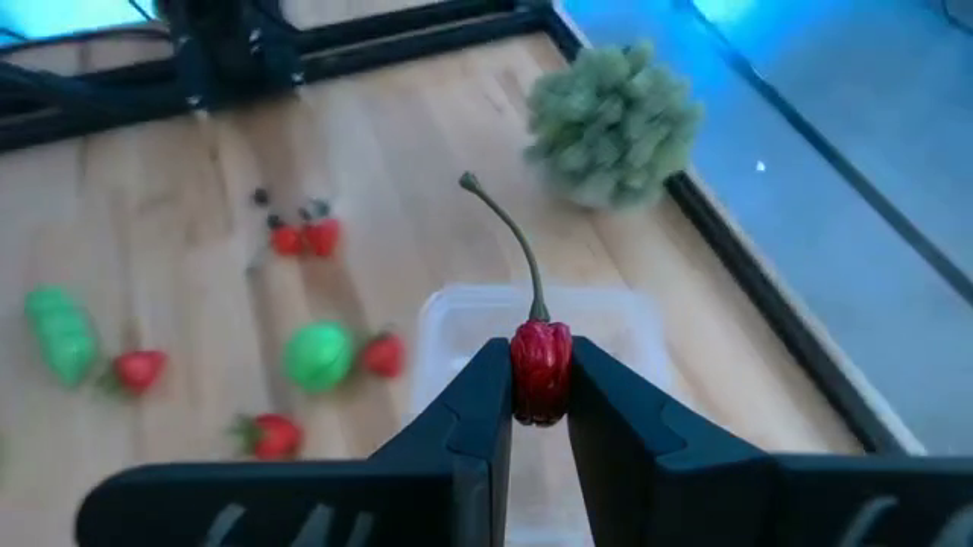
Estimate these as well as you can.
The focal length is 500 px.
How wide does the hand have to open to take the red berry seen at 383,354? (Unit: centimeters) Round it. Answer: Around 3 cm.
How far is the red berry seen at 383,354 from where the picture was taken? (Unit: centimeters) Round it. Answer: Around 37 cm.
